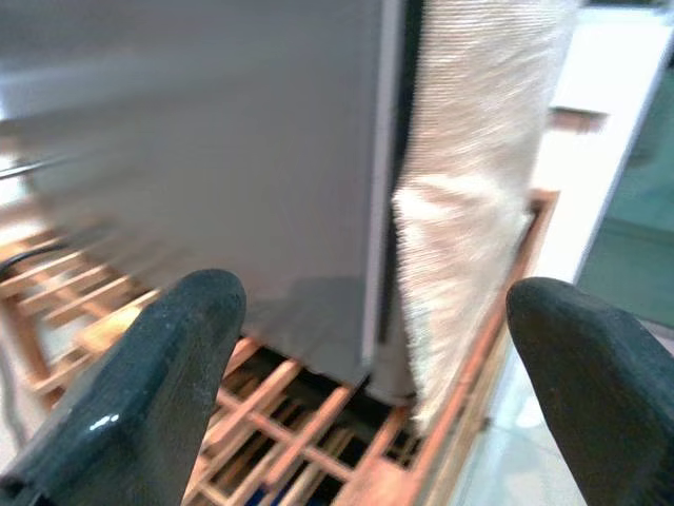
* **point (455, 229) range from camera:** 22.6 cm.
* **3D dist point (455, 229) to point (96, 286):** 39.3 cm.
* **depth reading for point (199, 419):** 7.8 cm.
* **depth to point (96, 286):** 45.2 cm.
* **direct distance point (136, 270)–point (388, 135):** 32.8 cm.
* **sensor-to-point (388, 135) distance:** 20.5 cm.
